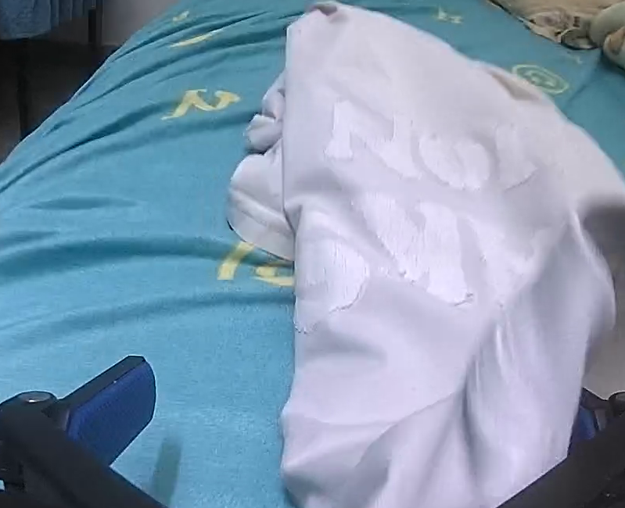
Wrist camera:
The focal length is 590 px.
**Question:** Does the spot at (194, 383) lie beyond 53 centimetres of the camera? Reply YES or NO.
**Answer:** NO

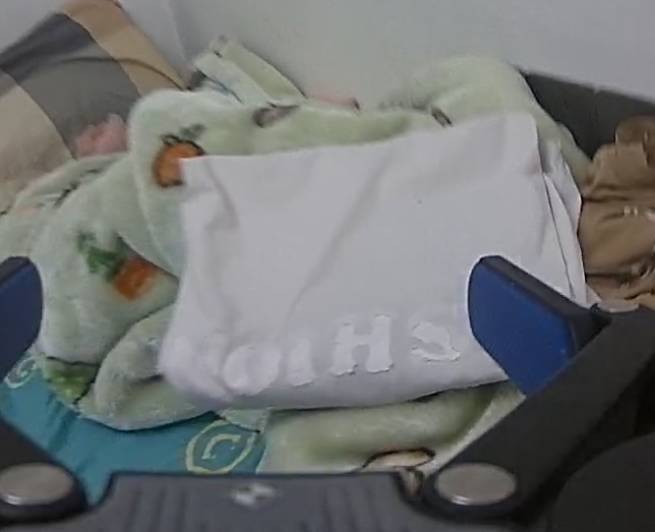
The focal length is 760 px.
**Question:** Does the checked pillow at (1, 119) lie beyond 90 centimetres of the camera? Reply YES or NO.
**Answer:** YES

